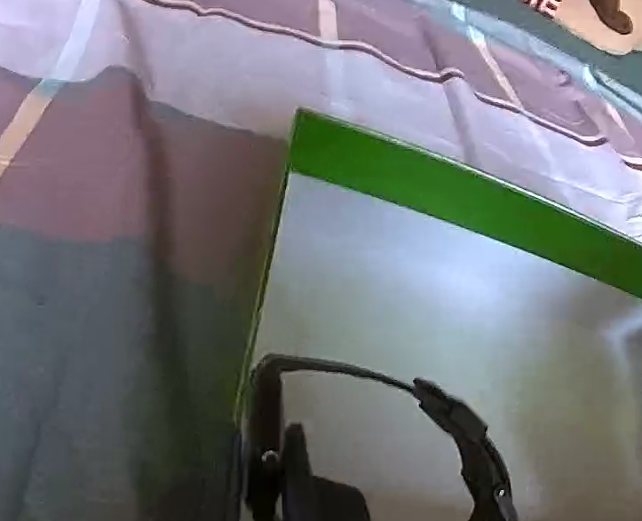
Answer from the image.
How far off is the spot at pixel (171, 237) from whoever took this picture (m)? Around 0.255 m
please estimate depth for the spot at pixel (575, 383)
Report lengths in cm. Around 28.7 cm
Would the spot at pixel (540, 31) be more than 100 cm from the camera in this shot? No
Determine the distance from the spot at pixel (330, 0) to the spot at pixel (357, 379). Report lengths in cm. Around 40.8 cm
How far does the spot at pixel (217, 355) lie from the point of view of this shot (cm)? Around 22.4 cm
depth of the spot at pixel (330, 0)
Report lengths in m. Around 0.503 m
